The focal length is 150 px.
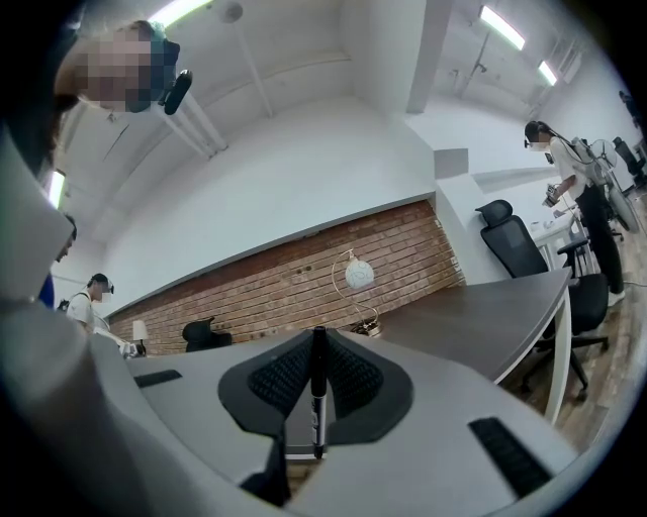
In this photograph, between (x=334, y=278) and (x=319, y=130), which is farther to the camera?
(x=319, y=130)

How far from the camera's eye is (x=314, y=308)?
3.261ft

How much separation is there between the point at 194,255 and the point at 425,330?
1592 mm

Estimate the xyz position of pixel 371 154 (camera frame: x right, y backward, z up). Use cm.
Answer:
(39.9, -110.1, 83.8)

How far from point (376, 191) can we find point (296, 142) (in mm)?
907

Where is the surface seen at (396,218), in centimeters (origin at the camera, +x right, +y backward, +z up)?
(56.2, -108.5, 28.6)

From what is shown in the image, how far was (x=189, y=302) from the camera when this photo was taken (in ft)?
3.68

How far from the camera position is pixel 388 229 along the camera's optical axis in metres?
1.07

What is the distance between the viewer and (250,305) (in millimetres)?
1052

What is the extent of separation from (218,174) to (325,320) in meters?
1.70

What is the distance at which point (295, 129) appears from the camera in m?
1.31

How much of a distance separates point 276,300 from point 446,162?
1.62 metres

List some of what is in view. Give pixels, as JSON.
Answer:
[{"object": "black marker", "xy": [318, 389]}]

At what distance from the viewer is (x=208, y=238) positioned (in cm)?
108.9

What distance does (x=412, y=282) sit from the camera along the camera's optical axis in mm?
956

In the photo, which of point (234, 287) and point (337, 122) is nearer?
point (234, 287)

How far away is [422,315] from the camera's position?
1.958ft

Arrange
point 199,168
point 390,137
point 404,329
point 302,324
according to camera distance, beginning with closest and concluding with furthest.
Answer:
point 404,329
point 302,324
point 390,137
point 199,168
